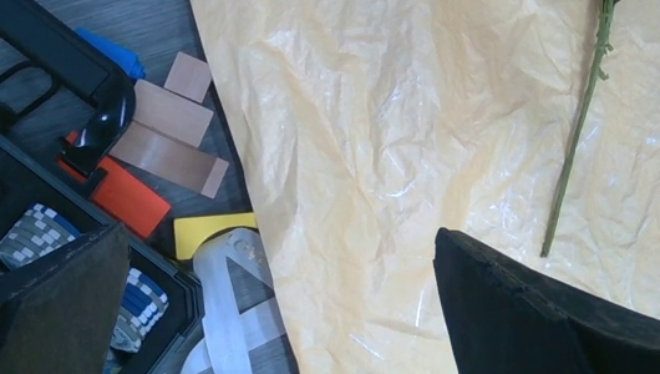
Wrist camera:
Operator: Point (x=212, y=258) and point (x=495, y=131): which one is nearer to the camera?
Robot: Point (x=212, y=258)
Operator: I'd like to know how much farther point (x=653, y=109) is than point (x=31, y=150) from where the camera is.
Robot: 4.5 inches
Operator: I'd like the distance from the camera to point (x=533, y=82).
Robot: 16.0 inches
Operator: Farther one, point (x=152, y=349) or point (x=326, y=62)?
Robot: Point (x=326, y=62)
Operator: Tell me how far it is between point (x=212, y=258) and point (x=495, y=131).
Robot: 8.4 inches
